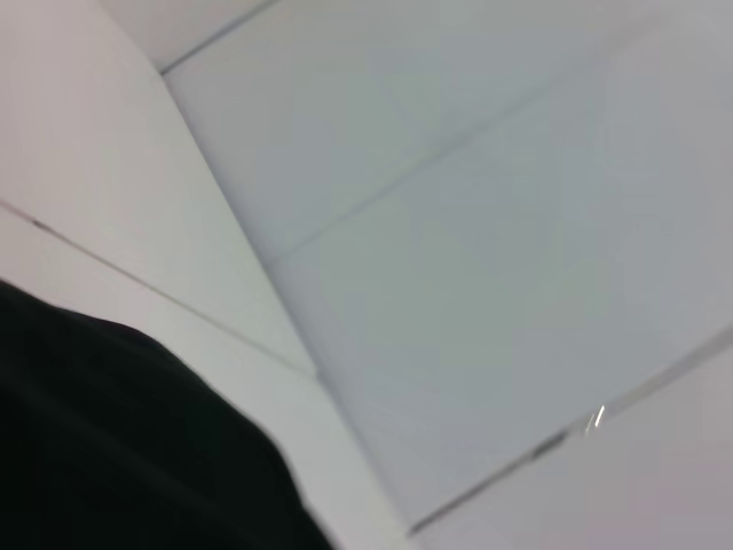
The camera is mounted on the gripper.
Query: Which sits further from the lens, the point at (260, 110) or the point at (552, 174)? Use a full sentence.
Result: Depth comparison of the point at (552, 174) and the point at (260, 110): the farther is the point at (260, 110).
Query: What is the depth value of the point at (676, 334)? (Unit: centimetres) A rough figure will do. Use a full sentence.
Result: The distance from the camera to the point at (676, 334) is 74 cm.
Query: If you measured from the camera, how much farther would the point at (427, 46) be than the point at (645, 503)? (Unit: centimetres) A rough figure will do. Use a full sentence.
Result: In this image, the point at (427, 46) is behind the point at (645, 503) by roughly 23 cm.
